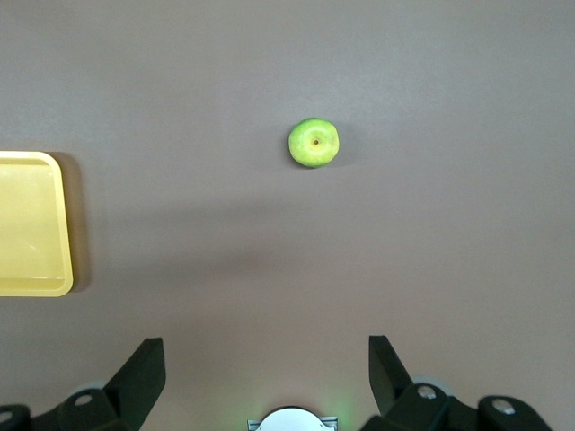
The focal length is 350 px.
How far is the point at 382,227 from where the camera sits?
632 mm

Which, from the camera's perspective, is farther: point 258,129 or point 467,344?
point 467,344

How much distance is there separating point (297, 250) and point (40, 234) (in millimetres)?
478

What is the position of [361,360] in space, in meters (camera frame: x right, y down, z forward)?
(0.143, 0.285, 0.688)

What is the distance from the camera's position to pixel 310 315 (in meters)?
0.669

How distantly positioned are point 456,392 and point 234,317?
1.567 feet

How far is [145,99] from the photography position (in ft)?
1.936

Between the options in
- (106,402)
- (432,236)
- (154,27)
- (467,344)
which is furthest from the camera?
(467,344)

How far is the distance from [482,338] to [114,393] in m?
0.734

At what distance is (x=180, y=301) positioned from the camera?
2.185ft

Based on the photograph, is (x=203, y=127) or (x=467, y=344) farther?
(x=467, y=344)

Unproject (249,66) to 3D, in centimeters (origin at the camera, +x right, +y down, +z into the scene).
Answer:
(-6.7, -25.0, 57.8)

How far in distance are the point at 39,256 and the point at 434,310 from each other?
0.757 meters

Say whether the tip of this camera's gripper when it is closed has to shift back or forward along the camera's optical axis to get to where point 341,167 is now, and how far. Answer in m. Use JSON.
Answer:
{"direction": "forward", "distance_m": 0.446}

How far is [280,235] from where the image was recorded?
637 millimetres

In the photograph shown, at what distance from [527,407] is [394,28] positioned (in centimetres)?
60.0

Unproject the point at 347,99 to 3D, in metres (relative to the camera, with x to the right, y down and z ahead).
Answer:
(0.097, -0.199, 0.586)

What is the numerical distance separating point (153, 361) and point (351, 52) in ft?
1.857

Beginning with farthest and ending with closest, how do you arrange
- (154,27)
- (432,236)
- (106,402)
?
(432,236) → (154,27) → (106,402)

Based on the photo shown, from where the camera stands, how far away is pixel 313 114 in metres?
0.592

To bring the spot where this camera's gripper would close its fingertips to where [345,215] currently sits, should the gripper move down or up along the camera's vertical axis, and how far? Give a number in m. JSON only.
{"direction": "up", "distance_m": 0.063}

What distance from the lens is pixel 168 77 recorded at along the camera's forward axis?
58.2 cm

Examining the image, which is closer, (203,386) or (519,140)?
(519,140)

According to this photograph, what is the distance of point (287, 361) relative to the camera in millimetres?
690

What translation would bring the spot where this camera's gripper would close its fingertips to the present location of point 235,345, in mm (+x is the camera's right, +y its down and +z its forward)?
(-95, 193, 520)

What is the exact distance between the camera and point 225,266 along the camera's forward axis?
0.650 m

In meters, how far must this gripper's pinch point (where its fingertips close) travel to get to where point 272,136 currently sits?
0.481
